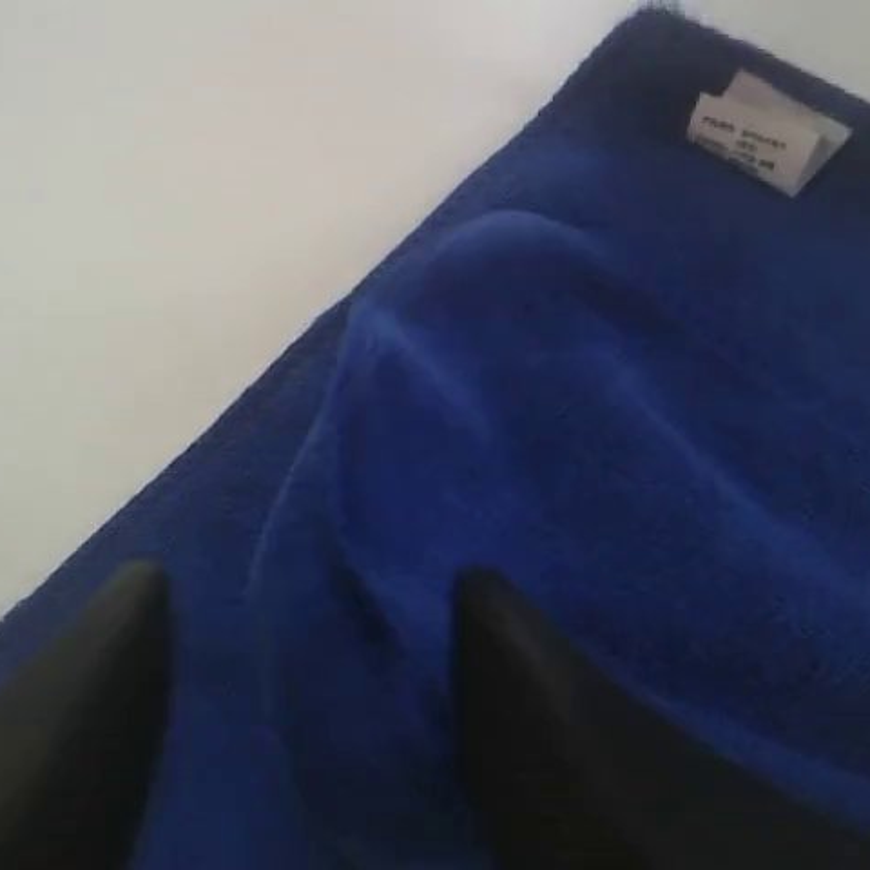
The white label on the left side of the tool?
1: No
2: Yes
1
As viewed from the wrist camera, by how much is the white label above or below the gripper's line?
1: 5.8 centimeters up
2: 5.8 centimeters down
1
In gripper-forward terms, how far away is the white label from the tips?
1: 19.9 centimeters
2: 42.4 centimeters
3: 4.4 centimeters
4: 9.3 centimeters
4
